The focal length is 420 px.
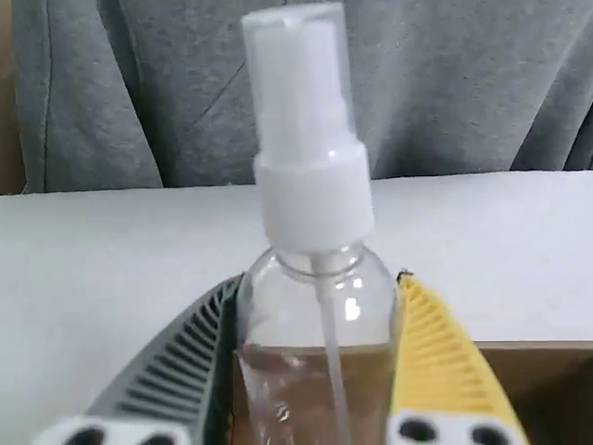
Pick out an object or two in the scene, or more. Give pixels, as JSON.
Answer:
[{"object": "clear spray bottle", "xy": [315, 321]}]

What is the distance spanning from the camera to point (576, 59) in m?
0.34

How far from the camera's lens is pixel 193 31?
1.049ft

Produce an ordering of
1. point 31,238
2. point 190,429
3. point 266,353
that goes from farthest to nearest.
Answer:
point 31,238 > point 266,353 > point 190,429

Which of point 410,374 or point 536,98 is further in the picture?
point 536,98

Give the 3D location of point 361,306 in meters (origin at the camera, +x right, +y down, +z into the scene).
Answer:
(0.015, 0.019, 0.099)

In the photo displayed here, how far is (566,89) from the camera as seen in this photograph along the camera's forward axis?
367mm

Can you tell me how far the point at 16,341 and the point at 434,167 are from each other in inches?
14.05

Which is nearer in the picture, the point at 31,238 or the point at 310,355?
the point at 310,355

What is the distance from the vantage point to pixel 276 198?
0.302 feet

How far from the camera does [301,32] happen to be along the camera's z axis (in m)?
0.08

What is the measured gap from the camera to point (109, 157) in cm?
38.8

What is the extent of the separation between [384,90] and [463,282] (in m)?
0.17

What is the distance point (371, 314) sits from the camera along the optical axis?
0.327 ft

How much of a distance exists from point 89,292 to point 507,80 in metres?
0.36

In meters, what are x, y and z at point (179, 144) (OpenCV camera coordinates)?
(-0.112, -0.077, 0.398)

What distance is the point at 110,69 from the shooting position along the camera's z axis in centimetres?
33.6

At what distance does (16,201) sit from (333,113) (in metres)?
0.35
